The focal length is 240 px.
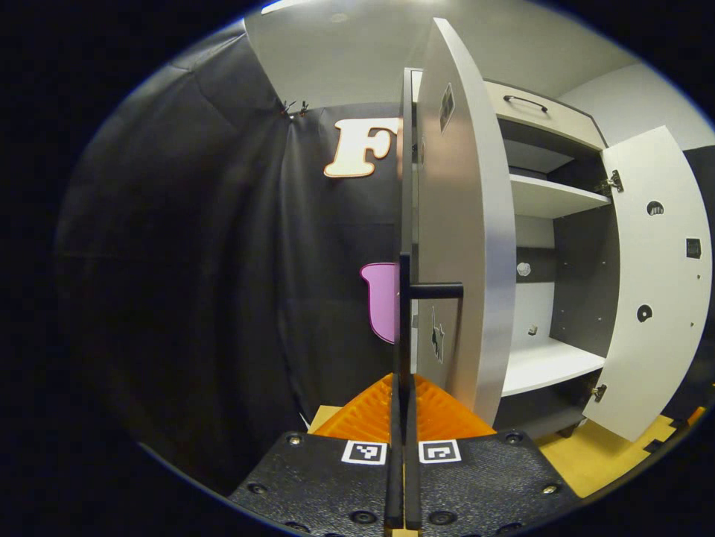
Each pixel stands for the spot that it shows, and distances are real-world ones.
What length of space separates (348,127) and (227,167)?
1.579 ft

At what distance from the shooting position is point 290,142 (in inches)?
29.26

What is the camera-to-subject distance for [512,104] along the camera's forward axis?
0.286m

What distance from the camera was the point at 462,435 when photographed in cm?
6.9

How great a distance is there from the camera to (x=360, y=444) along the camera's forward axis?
0.210ft

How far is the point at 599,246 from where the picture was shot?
34.3 cm

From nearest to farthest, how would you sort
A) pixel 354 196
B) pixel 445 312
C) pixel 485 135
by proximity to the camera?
1. pixel 485 135
2. pixel 445 312
3. pixel 354 196

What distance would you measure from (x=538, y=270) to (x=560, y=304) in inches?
5.64

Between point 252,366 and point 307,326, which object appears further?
point 307,326

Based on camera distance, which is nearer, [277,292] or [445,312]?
[445,312]

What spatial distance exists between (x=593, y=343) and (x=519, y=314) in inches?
9.95

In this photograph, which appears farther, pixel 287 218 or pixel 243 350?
pixel 287 218

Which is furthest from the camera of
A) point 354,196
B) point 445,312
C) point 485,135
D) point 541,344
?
point 354,196

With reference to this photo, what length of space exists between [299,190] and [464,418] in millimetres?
792

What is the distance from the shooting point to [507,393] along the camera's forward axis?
320 mm

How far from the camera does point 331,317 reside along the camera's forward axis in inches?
29.28

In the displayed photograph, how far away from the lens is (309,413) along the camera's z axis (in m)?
0.773

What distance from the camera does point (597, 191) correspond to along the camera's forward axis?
1.030ft

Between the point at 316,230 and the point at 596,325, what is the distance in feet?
2.819

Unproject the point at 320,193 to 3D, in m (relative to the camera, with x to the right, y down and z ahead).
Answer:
(-0.127, -0.272, 0.733)

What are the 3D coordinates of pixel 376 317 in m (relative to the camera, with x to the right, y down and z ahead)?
(0.053, 0.164, 0.691)

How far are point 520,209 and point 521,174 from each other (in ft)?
0.558

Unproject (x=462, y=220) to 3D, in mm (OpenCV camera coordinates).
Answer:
(55, -30, 115)
